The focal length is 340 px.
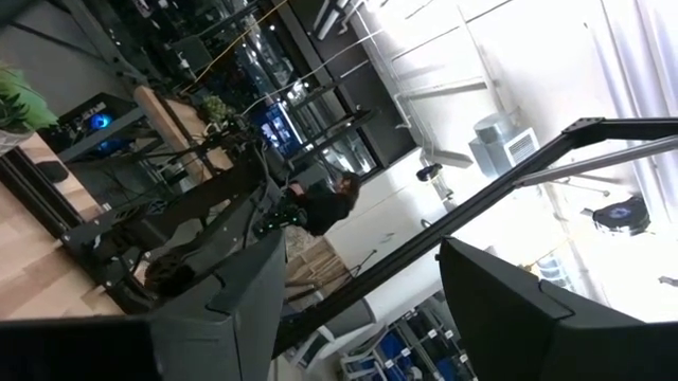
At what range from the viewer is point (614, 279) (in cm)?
283.1

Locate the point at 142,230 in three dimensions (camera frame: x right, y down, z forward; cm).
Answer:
(-37.3, 6.8, 63.8)

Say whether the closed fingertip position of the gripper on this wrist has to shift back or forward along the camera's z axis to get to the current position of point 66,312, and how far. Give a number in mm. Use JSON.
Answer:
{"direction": "forward", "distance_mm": 431}

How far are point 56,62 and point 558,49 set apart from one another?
13.854 ft

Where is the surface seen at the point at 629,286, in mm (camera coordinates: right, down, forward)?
(2297, 737, 2699)

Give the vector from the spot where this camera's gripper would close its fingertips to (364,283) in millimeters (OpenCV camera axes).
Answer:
(41, 174, 632)

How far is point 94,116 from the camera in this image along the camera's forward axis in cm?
223.9

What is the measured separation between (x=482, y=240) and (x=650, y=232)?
212.5 centimetres

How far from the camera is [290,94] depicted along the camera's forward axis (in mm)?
4934

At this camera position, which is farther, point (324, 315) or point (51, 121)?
point (324, 315)

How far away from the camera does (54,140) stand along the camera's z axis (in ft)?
7.173

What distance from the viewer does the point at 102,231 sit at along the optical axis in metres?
0.680

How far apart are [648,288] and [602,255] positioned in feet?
1.337

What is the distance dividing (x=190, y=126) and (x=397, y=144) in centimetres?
382.1

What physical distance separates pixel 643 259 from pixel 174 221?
10.168 ft

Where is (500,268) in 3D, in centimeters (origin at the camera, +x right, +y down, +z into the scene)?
(3.8, 1.8, 8.1)

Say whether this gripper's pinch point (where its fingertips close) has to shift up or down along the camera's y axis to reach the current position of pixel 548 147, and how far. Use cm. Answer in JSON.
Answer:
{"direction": "up", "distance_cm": 12.4}

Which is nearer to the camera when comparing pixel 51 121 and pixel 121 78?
pixel 51 121

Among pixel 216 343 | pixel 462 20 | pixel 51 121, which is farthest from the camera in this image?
pixel 462 20

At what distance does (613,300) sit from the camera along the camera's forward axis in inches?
116.15

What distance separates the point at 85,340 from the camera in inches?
1.34

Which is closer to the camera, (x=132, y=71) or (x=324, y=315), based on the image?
(x=324, y=315)

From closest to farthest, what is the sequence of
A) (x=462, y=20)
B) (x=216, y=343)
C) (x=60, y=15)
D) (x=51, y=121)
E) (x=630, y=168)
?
(x=216, y=343)
(x=51, y=121)
(x=630, y=168)
(x=462, y=20)
(x=60, y=15)

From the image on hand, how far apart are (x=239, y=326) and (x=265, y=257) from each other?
0.022 metres

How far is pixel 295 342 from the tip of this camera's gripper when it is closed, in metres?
0.700

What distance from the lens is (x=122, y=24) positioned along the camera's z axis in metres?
4.414

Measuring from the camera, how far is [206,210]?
622 mm
